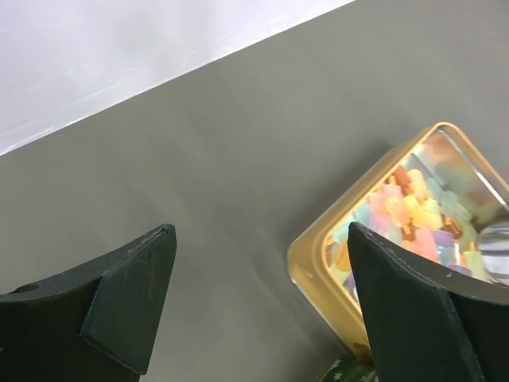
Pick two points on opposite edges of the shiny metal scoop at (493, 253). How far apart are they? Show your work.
Actual size ~ 5.0 cm
Opposite edges: (493, 224), (493, 278)
Size in pixels = 278 - 224 = 54 px
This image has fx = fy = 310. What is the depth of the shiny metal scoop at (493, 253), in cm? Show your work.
Depth = focal length * actual size / size in pixels = 310 * 5.0 / 54 = 28.7 cm
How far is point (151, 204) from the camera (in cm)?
22.3
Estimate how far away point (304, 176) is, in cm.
26.8
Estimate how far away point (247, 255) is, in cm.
23.3
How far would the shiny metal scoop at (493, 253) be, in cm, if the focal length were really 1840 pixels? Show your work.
Depth = focal length * actual size / size in pixels = 1840 * 5.0 / 54 = 170.4 cm
